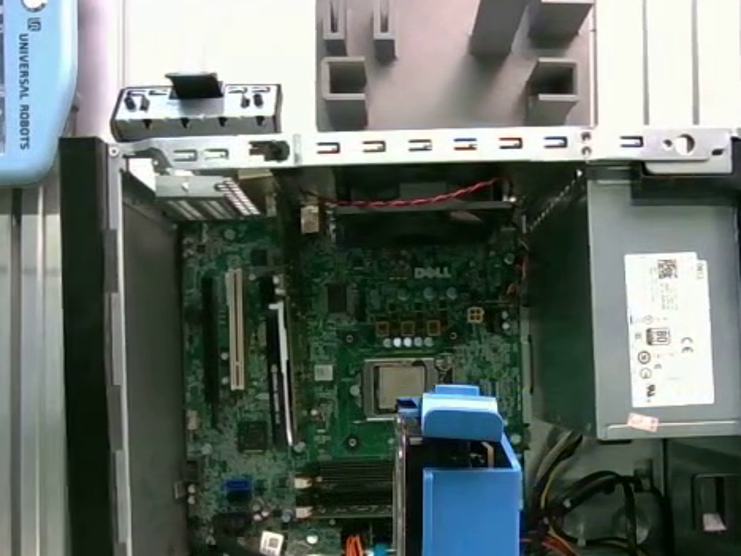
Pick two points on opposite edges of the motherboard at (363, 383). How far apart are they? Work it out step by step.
True span ≈ 24.1 cm
Edges: (186, 389), (522, 378)
Span in the image = √((522 − 186)² + (389 − 378)²) = 336 px
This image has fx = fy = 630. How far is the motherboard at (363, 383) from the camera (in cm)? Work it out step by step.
Distance = focal length × true span / span in the image = 630 × 24.1 / 336 = 45.2 cm
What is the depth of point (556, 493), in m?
0.456
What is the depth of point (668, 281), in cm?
31.7
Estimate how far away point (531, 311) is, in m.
0.456
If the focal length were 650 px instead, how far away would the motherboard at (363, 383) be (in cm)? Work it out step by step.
Distance = focal length × true span / span in the image = 650 × 24.1 / 336 = 46.6 cm
